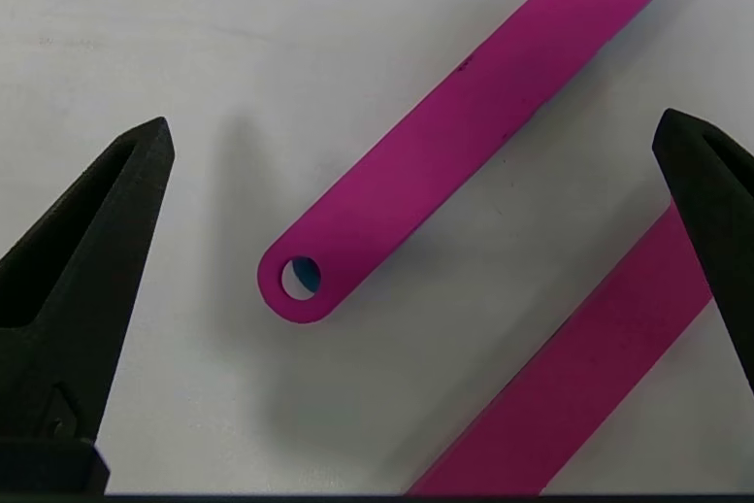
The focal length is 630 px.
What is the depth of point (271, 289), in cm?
14.2
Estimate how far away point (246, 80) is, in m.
0.160
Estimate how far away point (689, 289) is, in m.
0.133
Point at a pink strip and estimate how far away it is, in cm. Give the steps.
Position in the image: (604, 349)
Endpoints: (540, 348), (610, 413)
Apparent size = sqrt((610 - 540)^2 + (413 - 348)^2) = 96 px
Real size: about 1.9 cm
Depth = focal length * real size / apparent size = 630 * 1.9 / 96 = 12.5 cm
